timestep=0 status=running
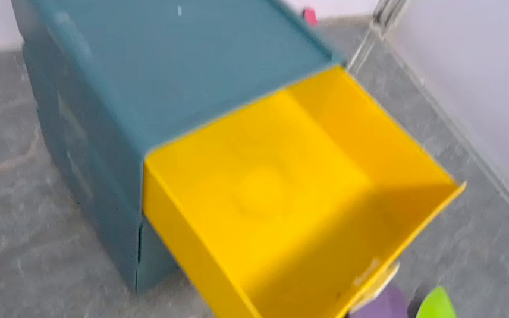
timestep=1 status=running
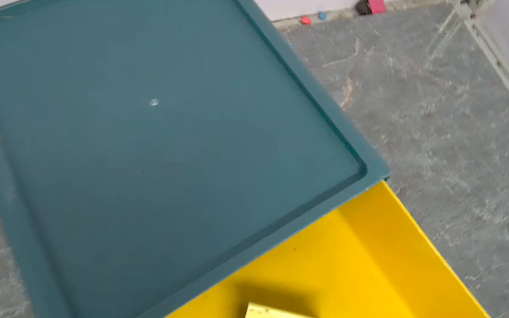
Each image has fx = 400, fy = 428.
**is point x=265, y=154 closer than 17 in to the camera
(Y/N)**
Y

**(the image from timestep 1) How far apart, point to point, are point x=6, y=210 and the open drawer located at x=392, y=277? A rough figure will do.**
In the real scene, point x=6, y=210 and the open drawer located at x=392, y=277 are separated by 9 in, point to point.

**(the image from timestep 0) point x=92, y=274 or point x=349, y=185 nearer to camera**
Point x=92, y=274 and point x=349, y=185 differ in depth, and the closer of them is point x=349, y=185.

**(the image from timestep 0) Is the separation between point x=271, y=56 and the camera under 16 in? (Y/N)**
Y

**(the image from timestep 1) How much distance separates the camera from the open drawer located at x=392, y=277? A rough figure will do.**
The camera sees the open drawer located at x=392, y=277 at a depth of 10 in.

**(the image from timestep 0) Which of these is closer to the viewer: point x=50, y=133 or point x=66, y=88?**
Measured from the camera, the closer of point x=50, y=133 and point x=66, y=88 is point x=66, y=88.

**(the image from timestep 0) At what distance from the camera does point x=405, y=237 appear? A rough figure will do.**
Point x=405, y=237 sits 11 in from the camera.

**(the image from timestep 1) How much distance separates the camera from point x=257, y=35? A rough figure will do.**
The camera sees point x=257, y=35 at a depth of 10 in.

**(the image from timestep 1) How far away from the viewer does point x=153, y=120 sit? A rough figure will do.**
Judging by eye, point x=153, y=120 is 9 in from the camera.

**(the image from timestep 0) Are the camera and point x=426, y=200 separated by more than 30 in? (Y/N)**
N

